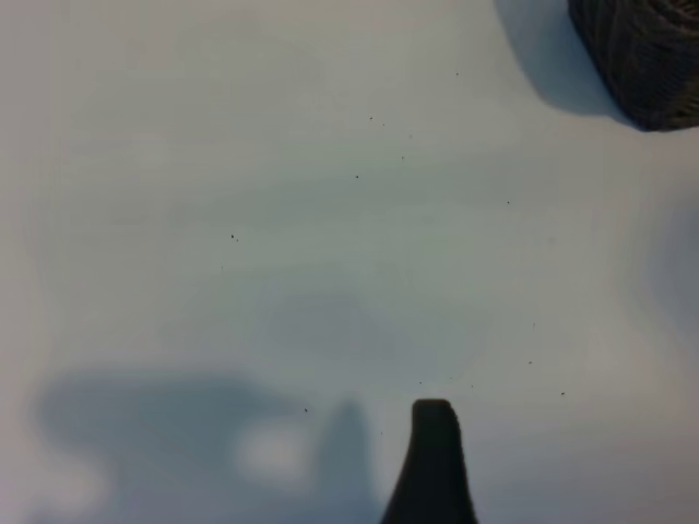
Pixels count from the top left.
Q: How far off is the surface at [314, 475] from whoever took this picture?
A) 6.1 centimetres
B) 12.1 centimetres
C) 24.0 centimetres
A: C
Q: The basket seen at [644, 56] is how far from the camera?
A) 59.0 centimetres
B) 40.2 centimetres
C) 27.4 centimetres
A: C
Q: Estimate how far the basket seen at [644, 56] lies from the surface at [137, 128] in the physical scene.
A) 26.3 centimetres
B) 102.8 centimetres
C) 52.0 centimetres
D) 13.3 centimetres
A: A
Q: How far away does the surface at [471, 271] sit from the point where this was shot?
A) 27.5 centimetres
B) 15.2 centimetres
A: A
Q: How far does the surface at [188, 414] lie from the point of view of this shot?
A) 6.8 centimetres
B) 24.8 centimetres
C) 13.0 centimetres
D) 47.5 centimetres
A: B
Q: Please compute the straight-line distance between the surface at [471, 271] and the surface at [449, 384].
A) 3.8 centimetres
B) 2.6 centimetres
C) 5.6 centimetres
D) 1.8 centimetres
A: C
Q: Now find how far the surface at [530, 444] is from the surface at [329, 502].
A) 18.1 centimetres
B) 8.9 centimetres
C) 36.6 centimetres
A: B
